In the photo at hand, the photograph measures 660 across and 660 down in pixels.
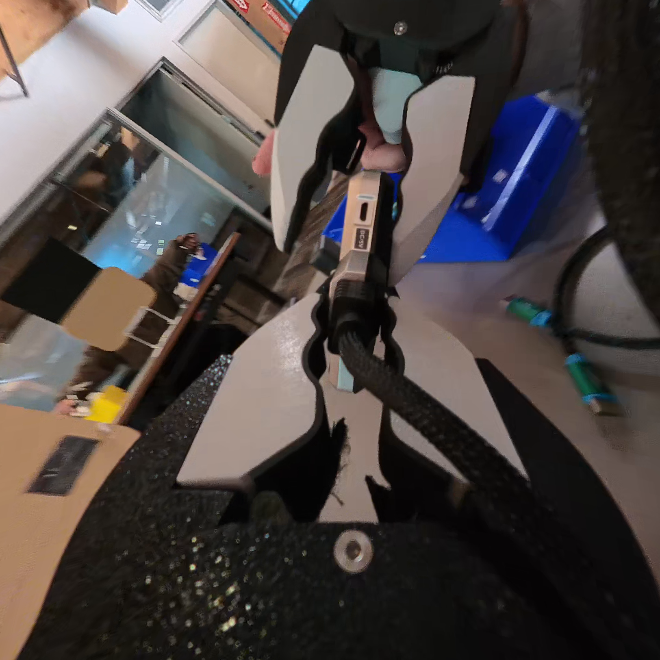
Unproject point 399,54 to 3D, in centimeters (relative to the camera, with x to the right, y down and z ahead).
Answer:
(3.2, -12.4, 14.3)

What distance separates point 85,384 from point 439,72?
2.122 meters

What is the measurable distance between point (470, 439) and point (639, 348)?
18.2 centimetres

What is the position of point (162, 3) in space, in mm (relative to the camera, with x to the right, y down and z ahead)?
(-1897, -3735, 3818)

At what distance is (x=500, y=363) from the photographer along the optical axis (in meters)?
0.261

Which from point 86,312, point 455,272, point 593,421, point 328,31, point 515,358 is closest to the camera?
point 328,31

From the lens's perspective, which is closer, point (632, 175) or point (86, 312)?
point (632, 175)

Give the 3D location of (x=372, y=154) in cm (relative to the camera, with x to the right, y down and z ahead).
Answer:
(2.7, -11.0, 20.2)

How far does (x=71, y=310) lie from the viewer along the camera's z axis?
1435mm

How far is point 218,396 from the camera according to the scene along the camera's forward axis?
0.274 feet

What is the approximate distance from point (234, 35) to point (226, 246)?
4277 mm

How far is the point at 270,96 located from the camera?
4.486 m

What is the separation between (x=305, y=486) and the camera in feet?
0.251

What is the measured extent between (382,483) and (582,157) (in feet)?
1.198

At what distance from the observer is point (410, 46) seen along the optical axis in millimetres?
137

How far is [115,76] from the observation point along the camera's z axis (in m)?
3.570

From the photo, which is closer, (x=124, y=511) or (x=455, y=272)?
(x=124, y=511)

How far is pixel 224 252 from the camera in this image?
1.761 metres

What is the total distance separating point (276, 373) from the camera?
0.090 m

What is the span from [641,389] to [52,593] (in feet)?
0.833

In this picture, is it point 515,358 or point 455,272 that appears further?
point 455,272

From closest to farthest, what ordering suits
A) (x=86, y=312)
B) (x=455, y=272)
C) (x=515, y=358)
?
(x=515, y=358), (x=455, y=272), (x=86, y=312)

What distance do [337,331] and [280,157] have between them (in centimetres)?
9.9
